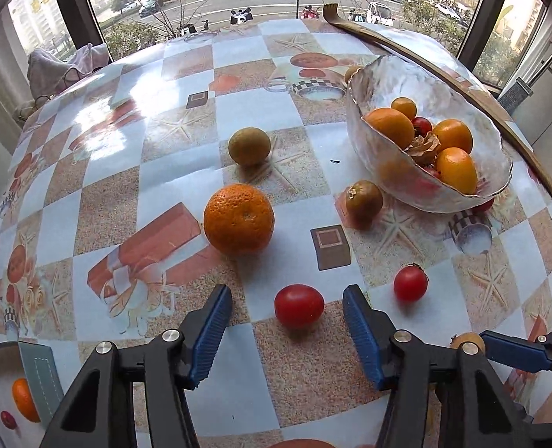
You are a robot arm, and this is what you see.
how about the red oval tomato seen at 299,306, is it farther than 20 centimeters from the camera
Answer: Nope
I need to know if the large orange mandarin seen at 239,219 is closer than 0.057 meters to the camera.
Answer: Nope
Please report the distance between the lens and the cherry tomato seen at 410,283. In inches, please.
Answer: Roughly 4.3 inches from the viewpoint.
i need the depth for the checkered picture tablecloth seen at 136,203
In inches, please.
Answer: Close to 5.9 inches.
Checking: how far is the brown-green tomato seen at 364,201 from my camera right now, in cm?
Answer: Its depth is about 12.7 centimeters.
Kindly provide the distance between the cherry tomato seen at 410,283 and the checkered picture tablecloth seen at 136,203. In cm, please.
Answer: It comes to 18.1 centimeters.
